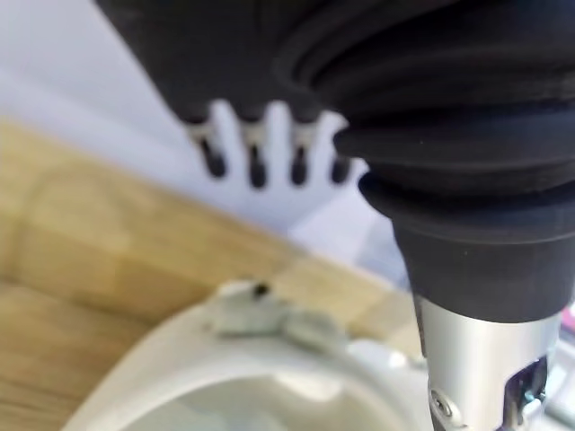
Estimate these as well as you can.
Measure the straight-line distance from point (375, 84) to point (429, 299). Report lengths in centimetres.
The direct distance between point (375, 84) and point (429, 299) works out to 7.1cm.
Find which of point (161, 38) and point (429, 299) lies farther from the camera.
Between point (161, 38) and point (429, 299), the more distant from the lens is point (429, 299).
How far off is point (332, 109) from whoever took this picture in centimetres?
In camera coordinates, point (332, 109) has a depth of 7.7cm.
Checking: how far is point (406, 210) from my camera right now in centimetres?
The camera is separated from point (406, 210) by 7.4cm.
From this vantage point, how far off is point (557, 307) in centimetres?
Point (557, 307) lies at roughly 8.4cm from the camera.
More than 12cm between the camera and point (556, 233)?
No.
